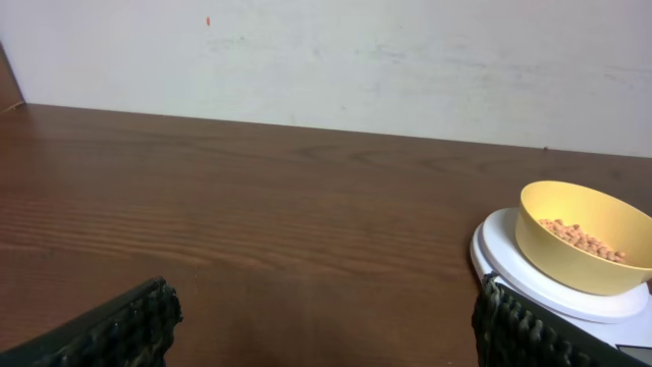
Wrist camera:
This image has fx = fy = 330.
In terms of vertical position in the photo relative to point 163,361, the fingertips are further up.
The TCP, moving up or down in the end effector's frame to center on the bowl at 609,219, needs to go 9.9 centimeters down.
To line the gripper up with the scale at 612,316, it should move 22.3 centimeters right and 13.4 centimeters down.
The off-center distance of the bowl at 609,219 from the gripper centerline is 27.3 centimeters right.
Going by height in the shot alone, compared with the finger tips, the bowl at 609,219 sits higher.
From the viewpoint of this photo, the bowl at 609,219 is 31.8 centimeters away.
